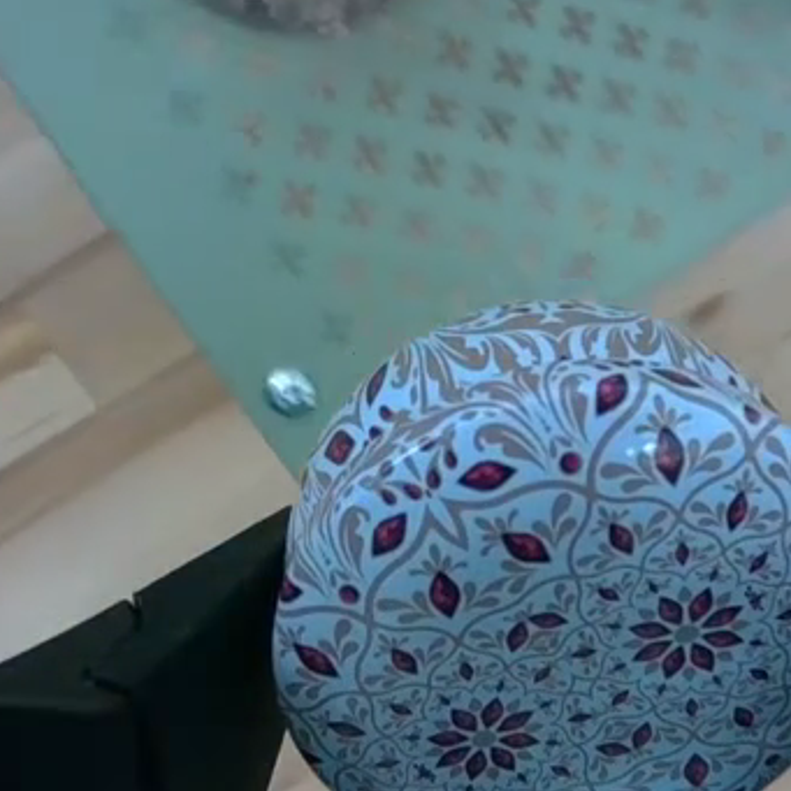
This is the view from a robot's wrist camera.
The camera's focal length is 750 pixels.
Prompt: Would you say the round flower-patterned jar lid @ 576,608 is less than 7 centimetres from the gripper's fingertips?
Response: yes

